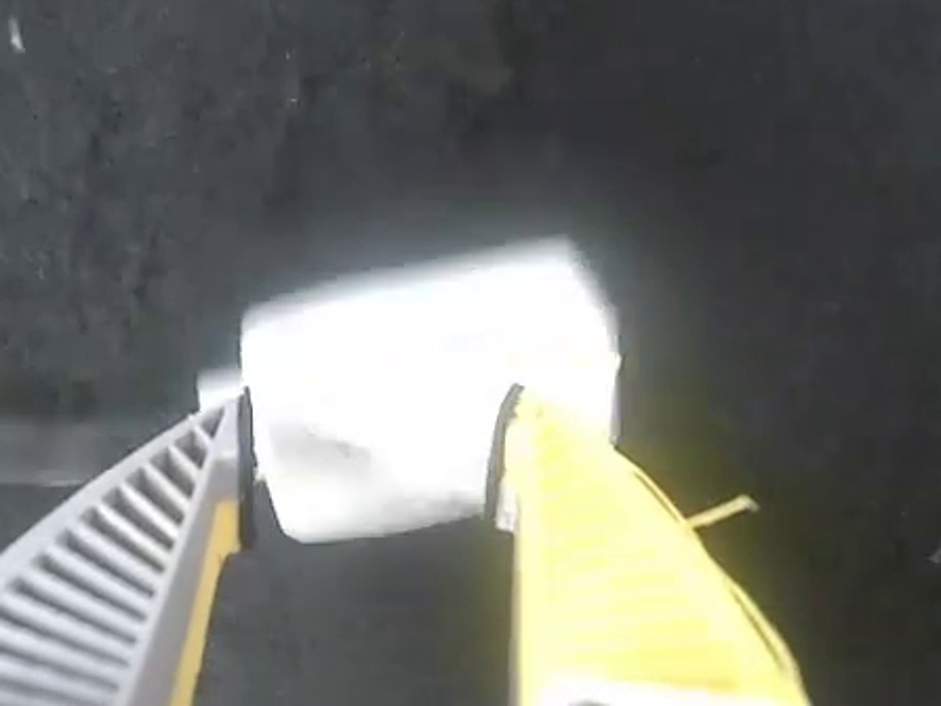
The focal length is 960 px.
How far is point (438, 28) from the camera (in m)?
0.15
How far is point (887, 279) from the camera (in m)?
0.15
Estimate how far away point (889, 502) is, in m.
0.15
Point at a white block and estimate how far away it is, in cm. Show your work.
Position in the image: (424, 376)
Opposite edges: (408, 267), (463, 516)
Size in pixels = √((463 - 408)² + (516 - 267)²) = 255 px
Real size ≈ 3.9 cm
Depth = focal length · real size / size in pixels = 960 · 3.9 / 255 = 14.7 cm
